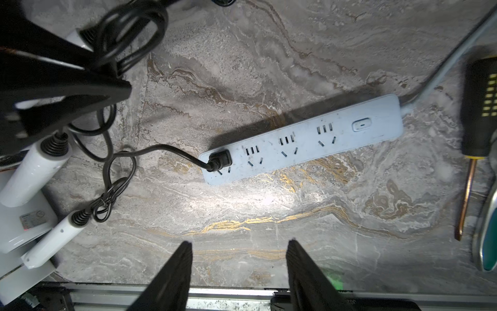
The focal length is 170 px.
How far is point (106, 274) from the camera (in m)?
0.326
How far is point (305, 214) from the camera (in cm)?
24.3
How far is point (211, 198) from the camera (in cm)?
26.4
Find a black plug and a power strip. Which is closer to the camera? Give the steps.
Black plug: at (220, 159), depth ≈ 20.7 cm
Power strip: at (366, 123), depth ≈ 18.4 cm
Comparison: 18.4 < 20.7
Closer: power strip
